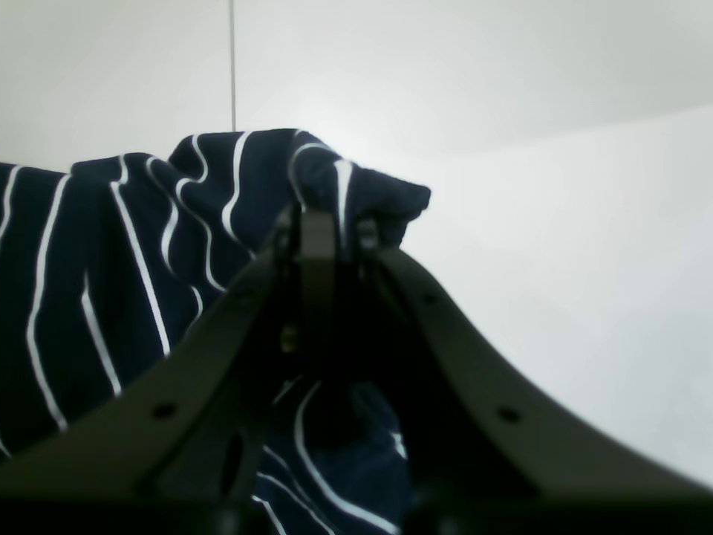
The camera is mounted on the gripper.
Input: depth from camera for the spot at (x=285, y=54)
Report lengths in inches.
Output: 8.4 inches
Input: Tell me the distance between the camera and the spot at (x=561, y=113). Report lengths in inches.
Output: 9.1 inches
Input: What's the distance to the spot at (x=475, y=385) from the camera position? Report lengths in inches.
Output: 2.5 inches
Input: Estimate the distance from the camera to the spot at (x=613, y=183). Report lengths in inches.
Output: 9.3 inches
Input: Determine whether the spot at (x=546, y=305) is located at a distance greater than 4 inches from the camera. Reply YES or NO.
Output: YES
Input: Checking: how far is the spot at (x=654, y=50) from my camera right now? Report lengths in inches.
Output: 9.3 inches
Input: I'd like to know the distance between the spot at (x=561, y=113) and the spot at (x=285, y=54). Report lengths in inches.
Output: 6.1 inches
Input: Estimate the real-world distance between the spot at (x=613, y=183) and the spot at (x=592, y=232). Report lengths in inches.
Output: 1.2 inches
